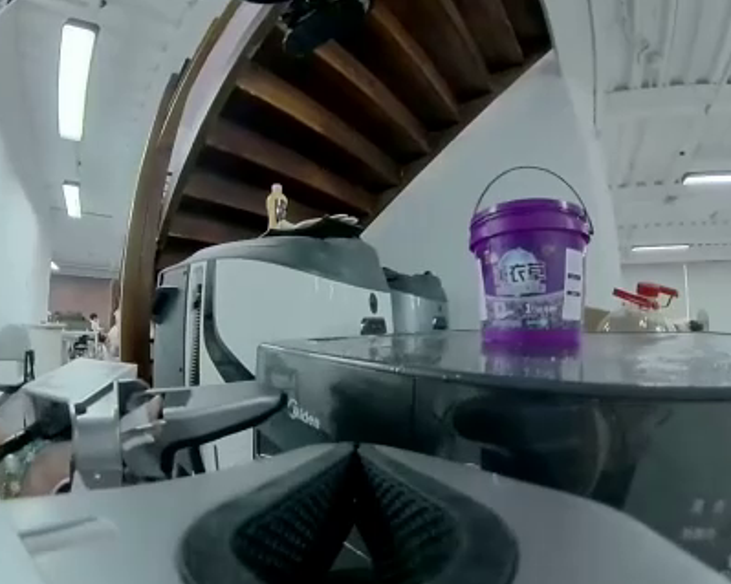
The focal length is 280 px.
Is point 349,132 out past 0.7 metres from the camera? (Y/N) Y
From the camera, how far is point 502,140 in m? Estimated at 1.46 metres.
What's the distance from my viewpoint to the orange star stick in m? I can't spot any orange star stick.
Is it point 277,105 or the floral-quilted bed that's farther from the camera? I can't spot any floral-quilted bed.
